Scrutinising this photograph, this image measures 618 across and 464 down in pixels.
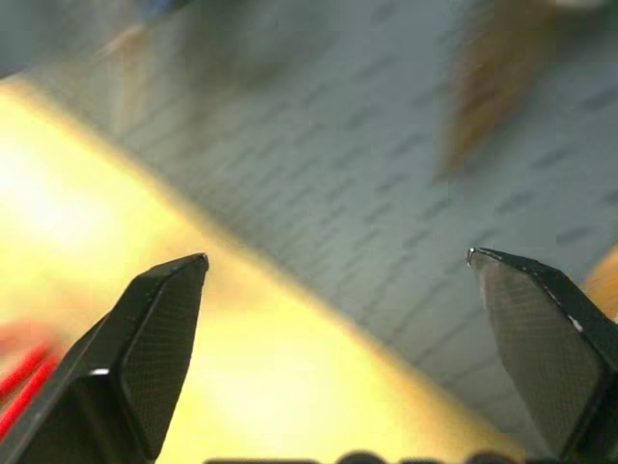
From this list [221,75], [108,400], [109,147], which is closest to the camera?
[108,400]

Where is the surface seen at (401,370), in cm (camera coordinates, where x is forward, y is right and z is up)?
(29.1, 7.4, -10.7)

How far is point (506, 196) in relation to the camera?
0.16m

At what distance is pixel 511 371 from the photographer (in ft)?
0.28

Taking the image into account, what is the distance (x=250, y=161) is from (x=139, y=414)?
19.2cm

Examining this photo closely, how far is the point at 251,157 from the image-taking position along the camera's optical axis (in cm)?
23.7

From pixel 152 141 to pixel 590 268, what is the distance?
295mm

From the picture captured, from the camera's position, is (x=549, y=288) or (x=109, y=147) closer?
(x=549, y=288)

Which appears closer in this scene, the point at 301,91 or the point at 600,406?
the point at 600,406

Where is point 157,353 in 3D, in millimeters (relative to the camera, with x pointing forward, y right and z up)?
(72, -28, -23)

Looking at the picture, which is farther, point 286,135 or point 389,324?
point 389,324

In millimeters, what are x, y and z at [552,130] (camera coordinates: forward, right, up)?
(132, 87, 35)

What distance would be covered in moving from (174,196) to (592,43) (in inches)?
11.92

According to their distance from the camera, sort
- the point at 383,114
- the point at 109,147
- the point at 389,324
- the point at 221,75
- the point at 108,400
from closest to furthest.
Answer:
the point at 108,400 → the point at 383,114 → the point at 221,75 → the point at 389,324 → the point at 109,147

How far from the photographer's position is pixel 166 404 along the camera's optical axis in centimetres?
7.6

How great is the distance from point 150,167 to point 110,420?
0.30m

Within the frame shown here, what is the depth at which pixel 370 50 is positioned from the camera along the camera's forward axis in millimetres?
152

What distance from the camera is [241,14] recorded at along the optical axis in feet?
0.57

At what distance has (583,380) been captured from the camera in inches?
2.51

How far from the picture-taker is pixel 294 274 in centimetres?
29.9

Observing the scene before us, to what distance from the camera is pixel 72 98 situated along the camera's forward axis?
34.5 centimetres

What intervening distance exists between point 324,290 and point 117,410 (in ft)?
0.76

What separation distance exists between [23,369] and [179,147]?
0.18 meters
